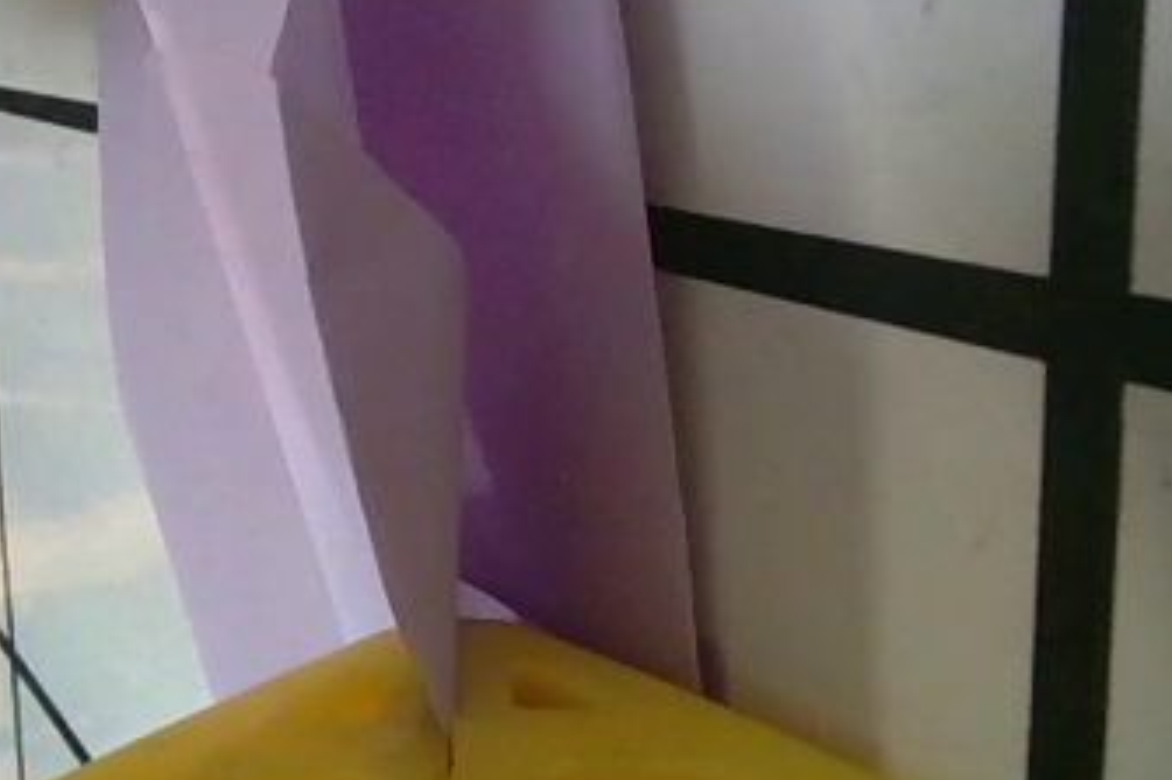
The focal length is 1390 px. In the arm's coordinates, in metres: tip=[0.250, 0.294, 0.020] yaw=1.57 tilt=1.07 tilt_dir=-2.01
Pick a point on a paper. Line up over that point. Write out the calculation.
Paper: at (383, 292)
Where the gripper would land: (574, 666)
Gap right in the image ~ -0.002 m
Gap up in the image ~ 0.028 m
Image right, in the arm's axes = (cos(yaw), sin(yaw)) = (cos(1.57), sin(1.57)) = (0.001, 1.000)
Image up, in the arm's axes = (-sin(yaw), cos(yaw)) = (-1.000, 0.001)
Move = gap right * image right + gap up * image up = -0.002 * (0.001, 1.000) + 0.028 * (-1.000, 0.001) = (-0.028, -0.002) m
Target = tip + move = (0.250, 0.294) + (-0.028, -0.002) = (0.222, 0.292) m
Length of the move = sqrt((-0.028)**2 + (-0.002)**2) = 0.028 m
Lined up to begin with (within 0.02 m)? 0.028 >= 0.02, so no
